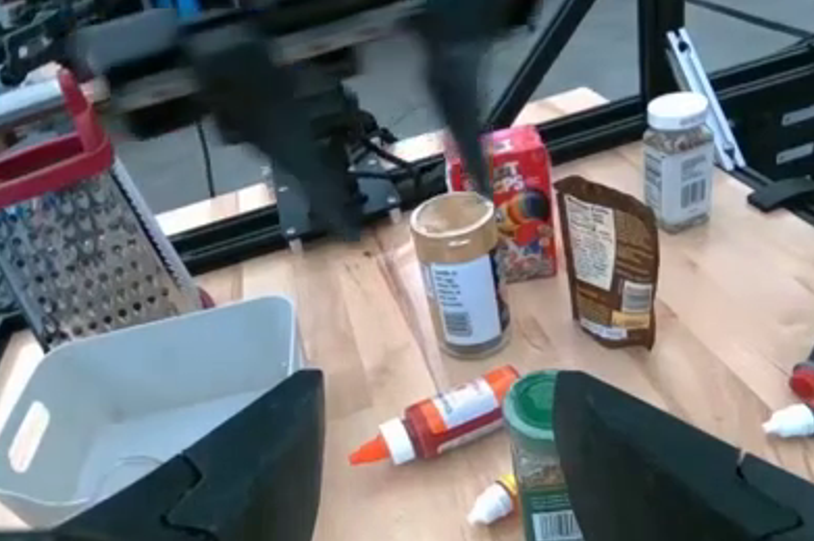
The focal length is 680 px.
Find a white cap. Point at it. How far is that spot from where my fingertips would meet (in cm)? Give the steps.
Where the fingertips would meet: pixel (445, 407), depth: about 11.0 cm
White cap: pixel (675, 113), depth: about 52.9 cm
Forward = object depth - fingertip depth = 52.9 - 11.0 = 41.9 cm
Right of the fingertips: about 22.1 cm
Down from the fingertips: about -15.8 cm
Total distance = sqrt(forward^2 + right^2 + down^2) = sqrt(41.9^2 + 22.1^2 + (-15.8)^2) = 49.9 cm
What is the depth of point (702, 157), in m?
0.541
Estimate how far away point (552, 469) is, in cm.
30.5
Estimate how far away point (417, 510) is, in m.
0.406
